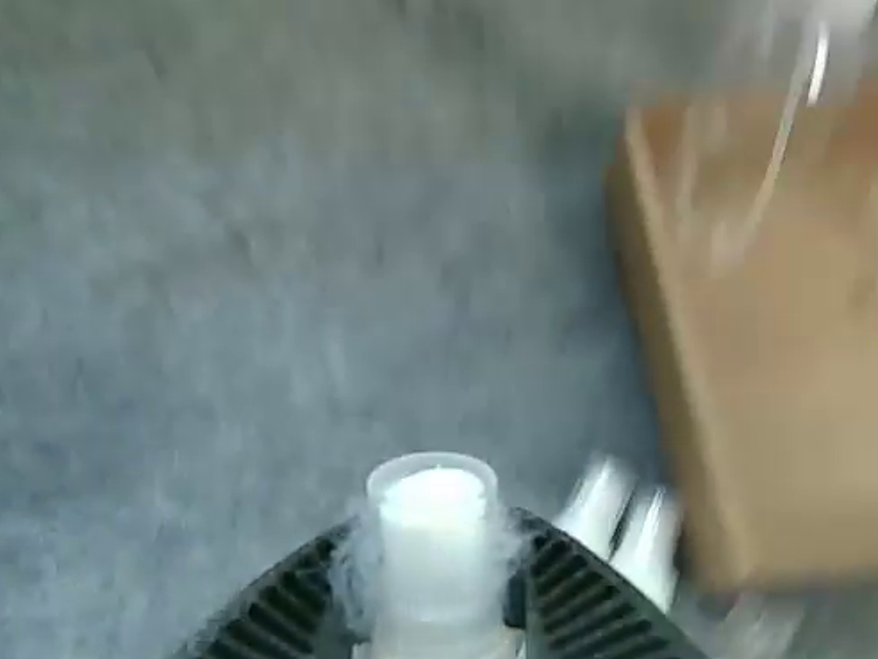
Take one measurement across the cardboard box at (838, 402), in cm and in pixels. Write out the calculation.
True size ≈ 15.4 cm
Edges: (802, 113), (860, 573)
Size in the image = √((860 − 802)² + (573 − 113)²) = 464 px
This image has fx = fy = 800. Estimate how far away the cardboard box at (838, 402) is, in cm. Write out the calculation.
Distance = focal length × true size ÷ size in the image = 800 × 15.4 ÷ 464 = 26.6 cm
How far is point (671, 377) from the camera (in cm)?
26.1
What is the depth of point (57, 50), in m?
0.327
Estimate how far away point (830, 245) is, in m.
0.295
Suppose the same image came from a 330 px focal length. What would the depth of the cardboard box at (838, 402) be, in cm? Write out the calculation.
Distance = focal length × true size ÷ size in the image = 330 × 15.4 ÷ 464 = 11.0 cm
